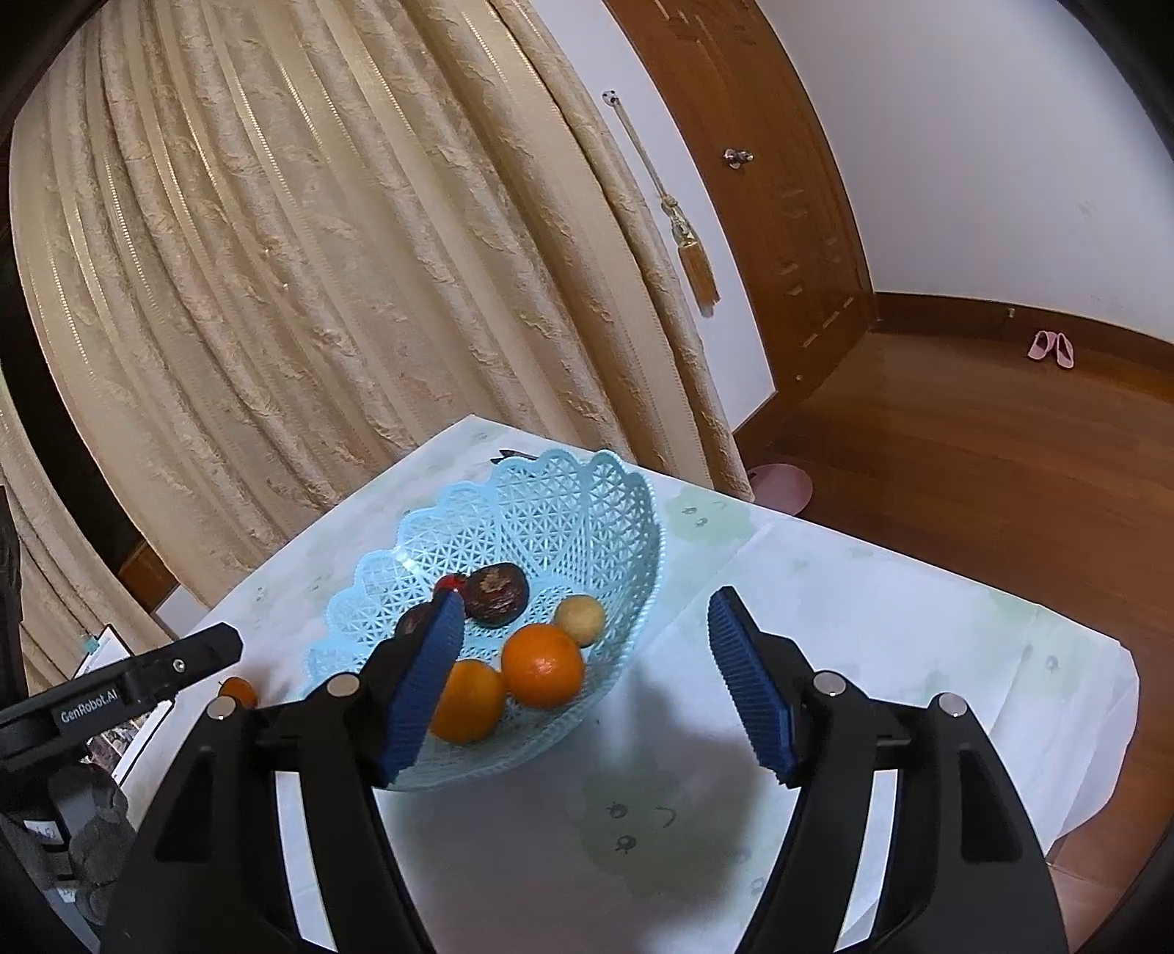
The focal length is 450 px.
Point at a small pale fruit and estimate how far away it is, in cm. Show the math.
Location: (580, 617)
Endpoints: (562, 601), (600, 633)
Size in pixels = √((600 − 562)² + (633 − 601)²) = 50 px
Physical size ≈ 2.4 cm
Distance = focal length × physical size ÷ size in pixels = 450 × 2.4 ÷ 50 = 21.6 cm
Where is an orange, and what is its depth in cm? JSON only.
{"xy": [544, 667], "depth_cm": 17.4}
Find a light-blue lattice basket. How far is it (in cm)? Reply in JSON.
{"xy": [572, 521], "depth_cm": 26.9}
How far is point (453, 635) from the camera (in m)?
0.106
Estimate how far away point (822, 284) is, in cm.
153.0
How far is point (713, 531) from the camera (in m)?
0.242
